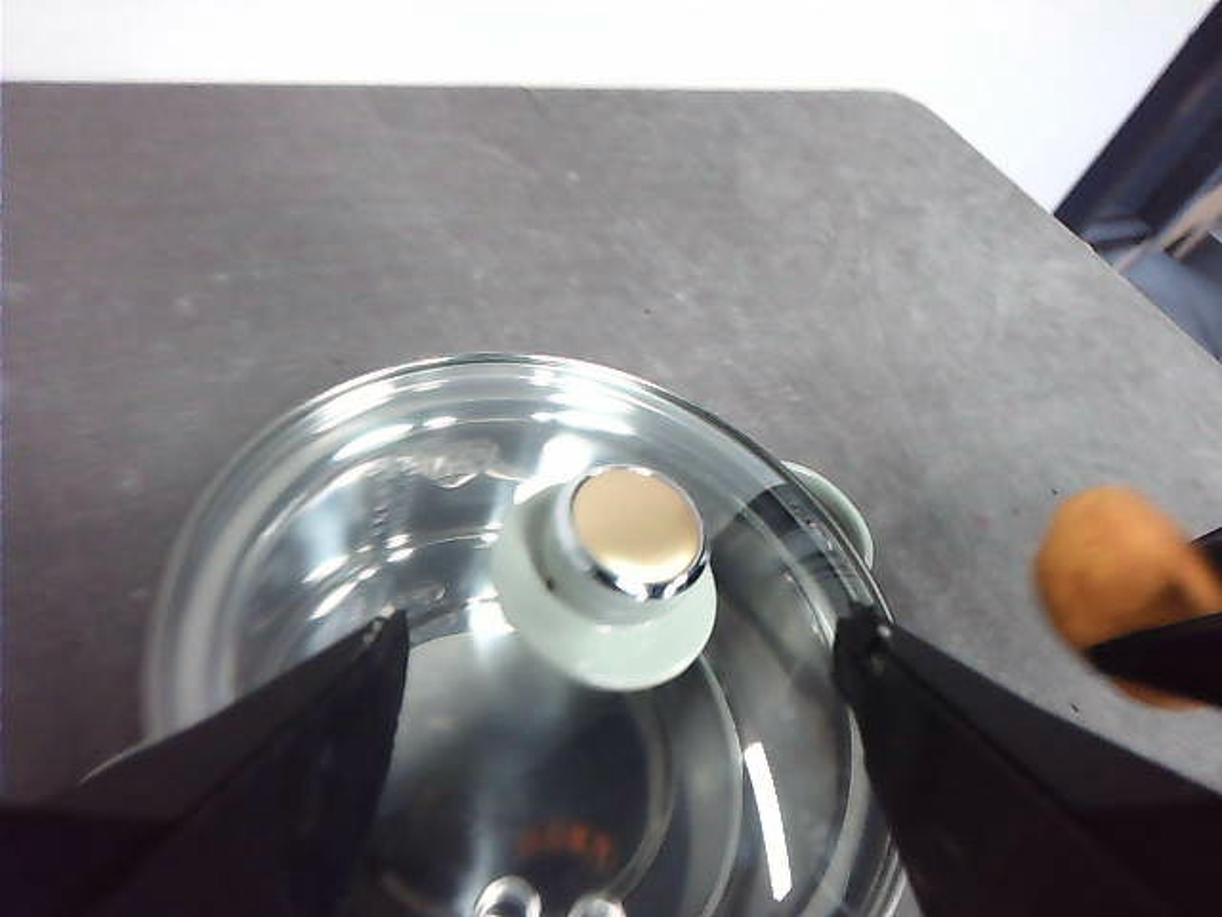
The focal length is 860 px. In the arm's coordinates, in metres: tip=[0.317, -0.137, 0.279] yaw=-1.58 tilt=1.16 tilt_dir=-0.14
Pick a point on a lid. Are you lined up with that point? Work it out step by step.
Lid: pixel (625, 740)
Where the gripper would land, going straight down: (493, 887)
Offset right in the image ~ 0.068 m
Offset up in the image ~ 0.105 m
Image right, in the arm's axes = (cos(yaw), sin(yaw)) = (cos(-1.58), sin(-1.58)) = (-0.009, -1.000)
Image up, in the arm's axes = (-sin(yaw), cos(yaw)) = (1.000, -0.009)
Move = offset right * image right + offset up * image up = 0.068 * (-0.009, -1.000) + 0.105 * (1.000, -0.009) = (0.104, -0.069) m
Goal = tip + move = (0.317, -0.137) + (0.104, -0.069) = (0.421, -0.206) m
Length of the move = sqrt(0.104**2 + (-0.069)**2) = 0.125 m
Lined up (within 0.02 m)? 0.125 >= 0.02, so no
